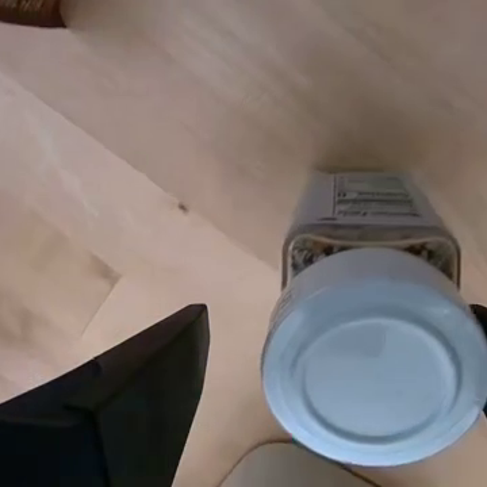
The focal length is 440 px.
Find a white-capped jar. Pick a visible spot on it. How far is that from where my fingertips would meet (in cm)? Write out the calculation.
Where the fingertips would meet: at (341, 324), depth ~ 11.0 cm
White-capped jar: at (376, 371), depth ~ 8.2 cm
Ahead = object depth - fingertip depth = 8.2 - 11.0 = -2.8 cm
Right of the fingertips ~ 0.4 cm
Down from the fingertips ~ 0.4 cm
Total distance = sqrt(ahead**2 + right**2 + down**2) = sqrt((-2.8)**2 + 0.4**2 + 0.4**2) = 2.9 cm
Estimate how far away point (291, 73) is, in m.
0.165
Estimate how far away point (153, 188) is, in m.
0.185
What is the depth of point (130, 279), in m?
0.202
